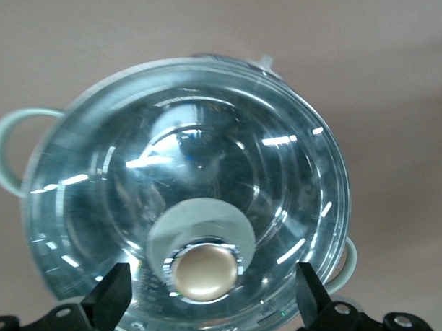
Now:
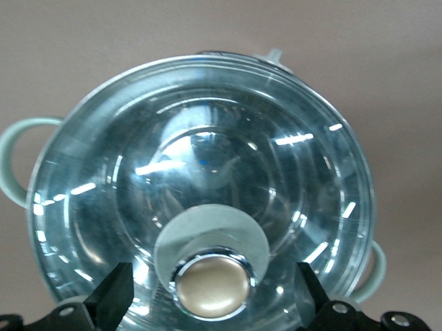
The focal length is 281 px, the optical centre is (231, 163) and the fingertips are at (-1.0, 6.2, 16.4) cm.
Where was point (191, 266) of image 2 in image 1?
[185, 253]
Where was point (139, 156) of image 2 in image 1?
[130, 150]
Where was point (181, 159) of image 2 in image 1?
[168, 155]
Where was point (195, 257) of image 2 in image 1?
[189, 246]
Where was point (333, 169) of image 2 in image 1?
[314, 170]
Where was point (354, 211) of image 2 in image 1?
[331, 210]
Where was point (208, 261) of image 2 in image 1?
[201, 249]
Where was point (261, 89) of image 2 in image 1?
[252, 92]
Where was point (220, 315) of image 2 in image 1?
[210, 299]
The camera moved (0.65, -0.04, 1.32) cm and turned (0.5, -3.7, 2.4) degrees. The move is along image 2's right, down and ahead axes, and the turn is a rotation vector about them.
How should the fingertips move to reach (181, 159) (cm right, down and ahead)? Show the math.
Same point in image 1: (168, 155)
Lens distortion: small
Corrected for the turn = (168, 155) rotated by (-0.5, 3.7, -2.4) degrees = (187, 160)
Disparity in x = 187 - 181 = 6 px, too small to triangulate
Depth: about 25.1 cm
Right of the camera = (x - centre x) * depth / focal length = (181 - 231) * 25.1 / 281 = -4.5 cm
Down from the camera = (y - centre y) * depth / focal length = (159 - 163) * 25.1 / 281 = -0.4 cm
Offset = (right, down, depth) - fingertips = (-4.5, -0.4, 25.1) - (-1.0, 6.2, 16.4) = (-3.5, -6.6, 8.7) cm
Between the fingers? no
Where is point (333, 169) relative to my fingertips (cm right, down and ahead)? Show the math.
Same point in image 1: (314, 170)
Lens distortion: small
Corrected for the turn = (314, 170) rotated by (-0.5, 3.7, -2.4) degrees = (334, 169)
Disparity in x = 334 - 333 = 1 px, too small to triangulate
Depth: about 22.1 cm
Right of the camera = (x - centre x) * depth / focal length = (333 - 231) * 22.1 / 281 = 8.0 cm
Down from the camera = (y - centre y) * depth / focal length = (169 - 163) * 22.1 / 281 = 0.5 cm
Offset = (right, down, depth) - fingertips = (8.0, 0.5, 22.1) - (-1.0, 6.2, 16.4) = (9.0, -5.7, 5.7) cm
Between the fingers? no
